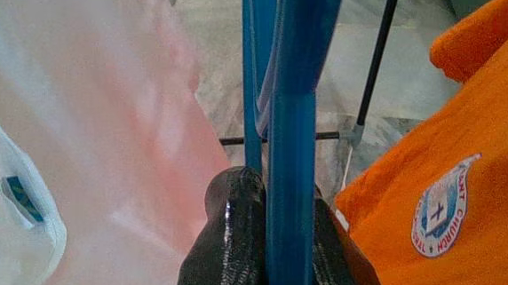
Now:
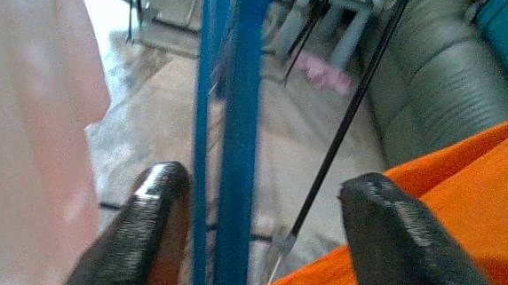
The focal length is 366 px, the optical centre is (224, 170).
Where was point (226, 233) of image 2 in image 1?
on the gripper
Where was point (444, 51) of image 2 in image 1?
out of view
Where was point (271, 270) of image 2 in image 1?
[344, 163]
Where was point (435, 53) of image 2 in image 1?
out of view
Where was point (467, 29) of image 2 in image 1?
out of view
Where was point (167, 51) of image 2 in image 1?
out of view
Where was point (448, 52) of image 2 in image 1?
out of view
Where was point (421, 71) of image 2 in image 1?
out of view
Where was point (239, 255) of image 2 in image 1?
on the gripper
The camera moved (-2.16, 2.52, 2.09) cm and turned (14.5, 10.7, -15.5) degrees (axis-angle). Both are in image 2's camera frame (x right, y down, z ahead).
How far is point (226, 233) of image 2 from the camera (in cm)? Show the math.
Same point in image 1: it moves with the camera, so can't triangulate
Depth ≈ 8.1 cm
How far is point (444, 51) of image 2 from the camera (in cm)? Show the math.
Same point in image 1: out of view, so can't triangulate
Depth ≈ 88.6 cm
